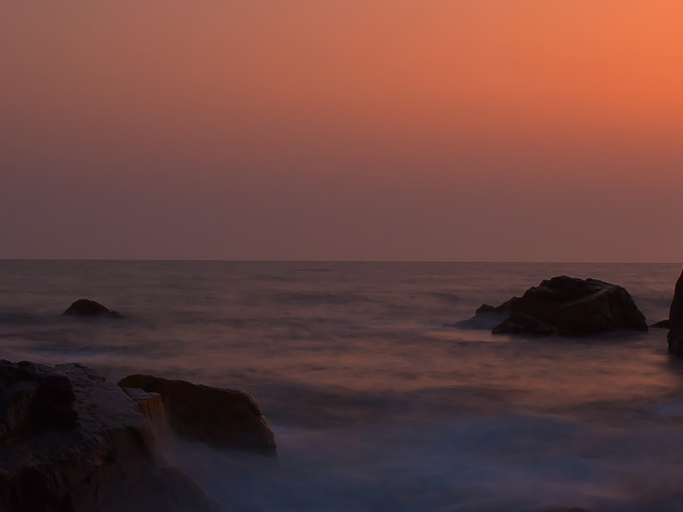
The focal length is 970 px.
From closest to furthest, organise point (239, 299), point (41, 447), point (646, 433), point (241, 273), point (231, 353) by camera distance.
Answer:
point (41, 447)
point (646, 433)
point (231, 353)
point (239, 299)
point (241, 273)

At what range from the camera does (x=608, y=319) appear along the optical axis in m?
21.9

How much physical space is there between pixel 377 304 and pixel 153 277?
2925 cm

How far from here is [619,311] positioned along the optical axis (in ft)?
74.0

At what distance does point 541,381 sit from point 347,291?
34.3m

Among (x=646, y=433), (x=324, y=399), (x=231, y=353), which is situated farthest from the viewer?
(x=231, y=353)

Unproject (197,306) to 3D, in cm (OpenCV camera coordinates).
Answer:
(-495, 182, 3418)

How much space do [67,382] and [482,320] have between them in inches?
830

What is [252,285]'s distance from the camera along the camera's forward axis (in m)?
53.7

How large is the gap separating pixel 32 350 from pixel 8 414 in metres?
13.7

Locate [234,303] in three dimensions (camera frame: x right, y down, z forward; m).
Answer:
(-3.97, 1.82, 36.83)

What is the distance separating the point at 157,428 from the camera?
6.99 meters

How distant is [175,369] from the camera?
1630cm

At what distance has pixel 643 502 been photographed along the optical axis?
22.1 feet

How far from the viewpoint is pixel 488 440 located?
9.56 meters

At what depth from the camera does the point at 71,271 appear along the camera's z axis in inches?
3099

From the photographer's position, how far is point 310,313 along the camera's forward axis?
32472mm

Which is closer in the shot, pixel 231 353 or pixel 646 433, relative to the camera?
pixel 646 433

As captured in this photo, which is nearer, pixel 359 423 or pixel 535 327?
pixel 359 423

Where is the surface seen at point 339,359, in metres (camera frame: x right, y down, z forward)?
(-0.03, 1.89, 17.48)

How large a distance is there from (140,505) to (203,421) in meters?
1.57

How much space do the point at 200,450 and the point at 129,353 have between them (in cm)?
1204
